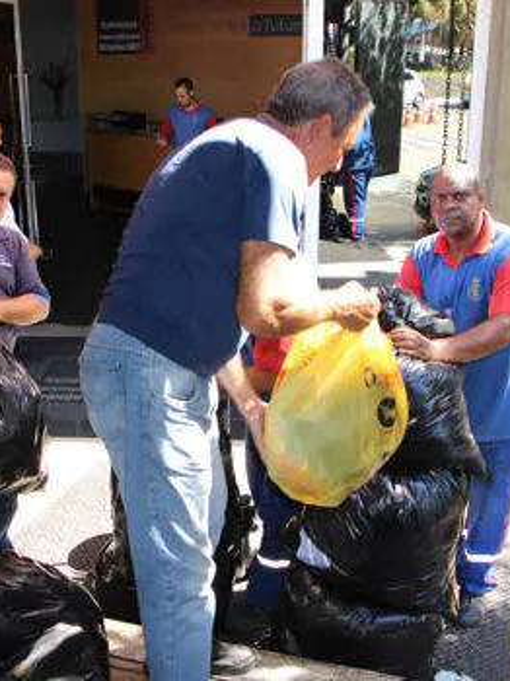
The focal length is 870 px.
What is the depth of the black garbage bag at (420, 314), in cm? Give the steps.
Edges: (378, 315), (453, 325)
Real size ≈ 24.0 cm
Apparent size = √((453 − 378)² + (325 − 315)²) = 76 px
Distance from the camera = focal length × real size / apparent size = 870 × 24.0 / 76 = 274.7 cm
